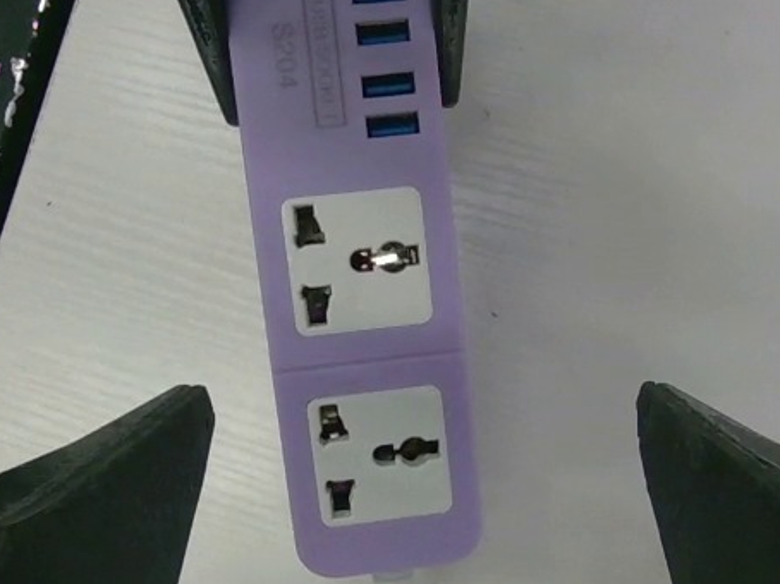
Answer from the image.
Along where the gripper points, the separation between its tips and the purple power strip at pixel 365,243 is 0.045m.
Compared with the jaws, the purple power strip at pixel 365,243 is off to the left.
